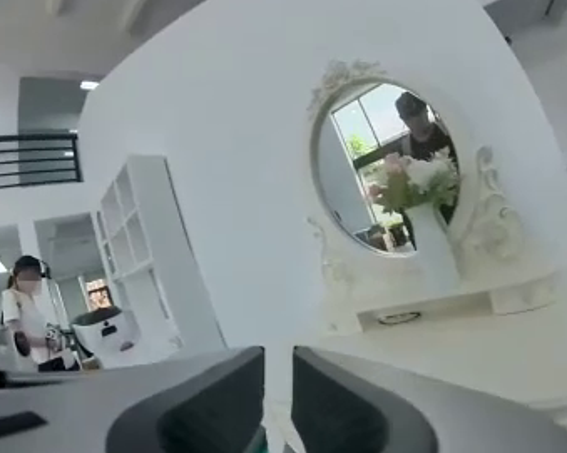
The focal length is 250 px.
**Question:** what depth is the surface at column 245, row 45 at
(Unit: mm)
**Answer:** Somewhere near 948 millimetres.

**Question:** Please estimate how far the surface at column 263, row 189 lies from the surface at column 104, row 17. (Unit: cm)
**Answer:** My estimate is 556.1 centimetres.

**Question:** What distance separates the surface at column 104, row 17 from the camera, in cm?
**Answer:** 333.3 centimetres or so.

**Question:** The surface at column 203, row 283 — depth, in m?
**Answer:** Its depth is about 1.429 metres.

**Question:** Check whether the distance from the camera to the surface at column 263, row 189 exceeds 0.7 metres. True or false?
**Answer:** true

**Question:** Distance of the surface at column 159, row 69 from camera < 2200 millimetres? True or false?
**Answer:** true

